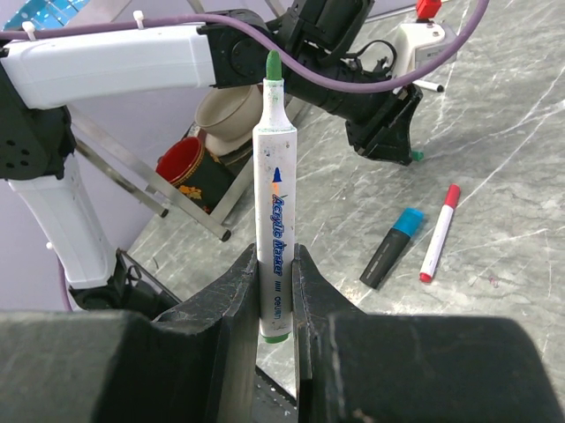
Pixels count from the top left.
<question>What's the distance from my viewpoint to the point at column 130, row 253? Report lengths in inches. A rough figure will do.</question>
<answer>roughly 32 inches</answer>
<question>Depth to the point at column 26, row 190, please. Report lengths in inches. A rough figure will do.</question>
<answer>roughly 15 inches</answer>
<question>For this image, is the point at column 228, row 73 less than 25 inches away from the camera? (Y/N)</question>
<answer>Y</answer>
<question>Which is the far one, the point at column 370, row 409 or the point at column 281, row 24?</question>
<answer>the point at column 281, row 24</answer>
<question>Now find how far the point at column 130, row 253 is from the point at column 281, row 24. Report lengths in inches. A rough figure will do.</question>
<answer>roughly 26 inches</answer>
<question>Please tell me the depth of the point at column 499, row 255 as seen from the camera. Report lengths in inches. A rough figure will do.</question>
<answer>roughly 13 inches</answer>
